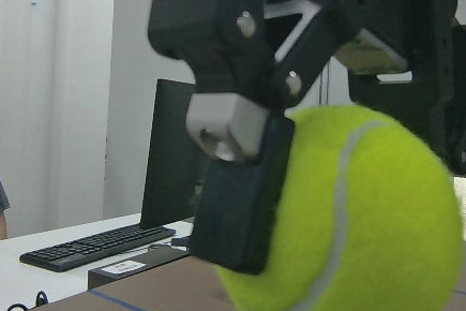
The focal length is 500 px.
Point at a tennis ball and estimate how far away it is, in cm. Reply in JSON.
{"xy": [361, 271], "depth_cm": 11.3}
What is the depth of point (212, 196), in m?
0.125
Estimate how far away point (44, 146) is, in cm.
249.1
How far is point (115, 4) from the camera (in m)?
2.384
